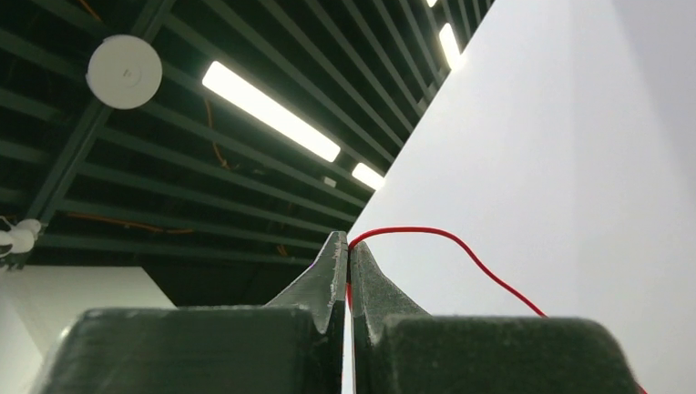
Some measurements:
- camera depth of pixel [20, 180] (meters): 1.25
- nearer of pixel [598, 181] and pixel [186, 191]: pixel [598, 181]
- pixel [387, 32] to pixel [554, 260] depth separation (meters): 1.76
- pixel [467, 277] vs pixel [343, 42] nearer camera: pixel [467, 277]
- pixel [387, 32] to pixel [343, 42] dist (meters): 0.41
